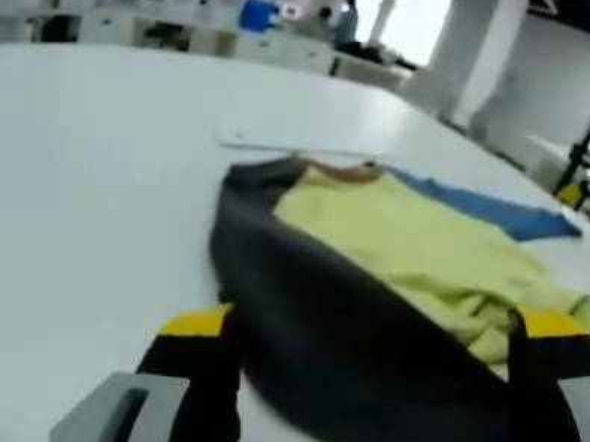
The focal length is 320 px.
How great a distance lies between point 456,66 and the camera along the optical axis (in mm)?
3437

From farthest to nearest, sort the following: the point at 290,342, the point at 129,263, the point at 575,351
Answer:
the point at 129,263 → the point at 290,342 → the point at 575,351

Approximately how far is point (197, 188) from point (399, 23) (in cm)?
573.2

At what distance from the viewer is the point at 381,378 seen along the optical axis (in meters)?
0.17

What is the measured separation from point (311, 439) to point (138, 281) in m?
0.14

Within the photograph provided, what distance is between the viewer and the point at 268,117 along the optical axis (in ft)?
1.67

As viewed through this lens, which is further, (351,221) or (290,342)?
(351,221)

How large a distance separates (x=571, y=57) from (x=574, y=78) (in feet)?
1.08

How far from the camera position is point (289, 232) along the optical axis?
234 mm

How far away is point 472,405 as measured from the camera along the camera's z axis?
0.506ft

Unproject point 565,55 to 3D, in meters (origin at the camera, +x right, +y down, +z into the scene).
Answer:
(3.629, -2.226, 2.715)

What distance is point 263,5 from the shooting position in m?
1.95

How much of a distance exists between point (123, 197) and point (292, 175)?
177 millimetres

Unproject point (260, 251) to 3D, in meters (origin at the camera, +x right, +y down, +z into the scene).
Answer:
(-0.024, 0.021, 0.217)

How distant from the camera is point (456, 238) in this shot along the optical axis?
0.31 m

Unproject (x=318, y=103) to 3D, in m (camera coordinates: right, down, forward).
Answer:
(0.047, -0.258, 0.670)

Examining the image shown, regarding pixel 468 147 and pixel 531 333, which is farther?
pixel 468 147

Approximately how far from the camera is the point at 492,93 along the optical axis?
3.52 m

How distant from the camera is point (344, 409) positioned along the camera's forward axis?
150 mm

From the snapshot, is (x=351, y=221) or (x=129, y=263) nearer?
(x=129, y=263)

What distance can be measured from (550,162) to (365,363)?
2202 millimetres

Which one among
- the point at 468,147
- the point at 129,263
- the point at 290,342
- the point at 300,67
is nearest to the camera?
the point at 290,342

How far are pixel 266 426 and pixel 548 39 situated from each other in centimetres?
516.5
